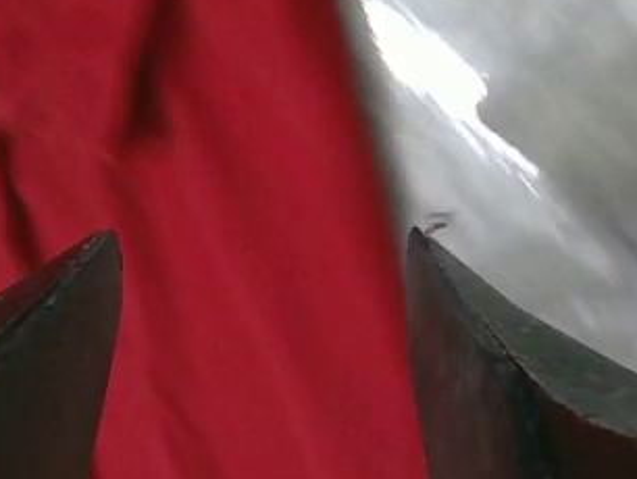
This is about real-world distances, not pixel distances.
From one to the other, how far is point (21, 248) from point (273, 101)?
13.8 cm

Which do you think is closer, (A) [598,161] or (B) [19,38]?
(A) [598,161]

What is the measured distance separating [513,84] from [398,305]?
0.209 ft

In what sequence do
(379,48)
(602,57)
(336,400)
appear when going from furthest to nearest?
1. (336,400)
2. (379,48)
3. (602,57)

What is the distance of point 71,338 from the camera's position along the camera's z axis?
0.11m

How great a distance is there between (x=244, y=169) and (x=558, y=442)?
16.8 cm

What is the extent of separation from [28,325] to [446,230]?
4.88 inches

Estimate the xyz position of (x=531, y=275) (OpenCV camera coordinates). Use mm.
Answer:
(49, 8, 194)

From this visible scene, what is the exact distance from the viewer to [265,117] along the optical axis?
21.3 cm

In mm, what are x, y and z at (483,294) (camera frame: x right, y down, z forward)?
(22, 7, 114)

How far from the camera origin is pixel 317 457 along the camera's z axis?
244 millimetres

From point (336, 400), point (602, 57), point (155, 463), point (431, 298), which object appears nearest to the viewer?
point (431, 298)

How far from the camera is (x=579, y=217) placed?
0.599 ft

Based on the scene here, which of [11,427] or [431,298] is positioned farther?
[431,298]

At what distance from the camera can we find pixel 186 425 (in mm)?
275

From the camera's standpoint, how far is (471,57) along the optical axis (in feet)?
0.61

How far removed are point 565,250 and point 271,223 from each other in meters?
0.08

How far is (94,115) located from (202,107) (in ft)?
0.13

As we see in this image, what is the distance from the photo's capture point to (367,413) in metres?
0.23

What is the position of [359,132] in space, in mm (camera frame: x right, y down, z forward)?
(10, -27, 202)

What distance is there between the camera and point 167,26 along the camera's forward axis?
22.3cm

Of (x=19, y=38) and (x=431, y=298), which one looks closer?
(x=431, y=298)

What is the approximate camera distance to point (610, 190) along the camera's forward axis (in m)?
0.18
